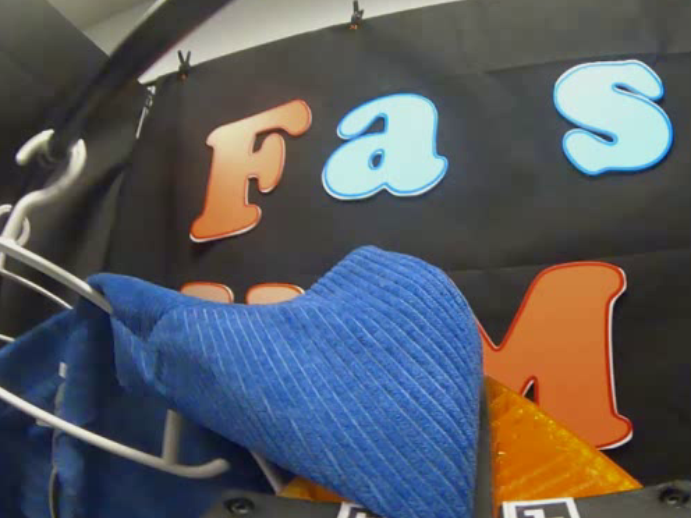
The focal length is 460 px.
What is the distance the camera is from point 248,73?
1041 millimetres

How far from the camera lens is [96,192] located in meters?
1.039

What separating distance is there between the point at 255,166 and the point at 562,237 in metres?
0.620

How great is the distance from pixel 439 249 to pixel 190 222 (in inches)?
22.00

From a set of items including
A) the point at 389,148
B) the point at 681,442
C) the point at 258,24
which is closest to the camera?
the point at 681,442

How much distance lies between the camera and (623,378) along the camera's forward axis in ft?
1.567

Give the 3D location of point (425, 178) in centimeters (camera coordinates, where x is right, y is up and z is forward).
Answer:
(13.0, 14.8, 70.2)

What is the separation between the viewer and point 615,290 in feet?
1.674

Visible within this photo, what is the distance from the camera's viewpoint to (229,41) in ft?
4.725

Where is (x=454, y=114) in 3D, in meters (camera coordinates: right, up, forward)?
(0.187, 0.285, 0.718)

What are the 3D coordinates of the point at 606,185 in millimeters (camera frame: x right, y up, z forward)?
(376, 111, 552)

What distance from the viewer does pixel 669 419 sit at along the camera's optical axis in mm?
431

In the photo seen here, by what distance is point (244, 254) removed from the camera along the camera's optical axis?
82.7cm

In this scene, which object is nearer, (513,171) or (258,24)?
(513,171)

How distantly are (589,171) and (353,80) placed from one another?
1.780 feet

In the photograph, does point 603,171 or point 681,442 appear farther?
point 603,171

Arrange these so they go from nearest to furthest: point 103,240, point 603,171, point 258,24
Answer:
point 603,171, point 103,240, point 258,24

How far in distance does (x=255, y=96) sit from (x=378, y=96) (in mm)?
341

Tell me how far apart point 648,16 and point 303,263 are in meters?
0.867

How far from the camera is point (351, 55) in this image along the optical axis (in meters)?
0.901

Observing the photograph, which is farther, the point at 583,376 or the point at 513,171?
the point at 513,171

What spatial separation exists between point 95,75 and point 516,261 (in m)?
0.566

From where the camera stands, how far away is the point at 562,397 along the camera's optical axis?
1.682 feet
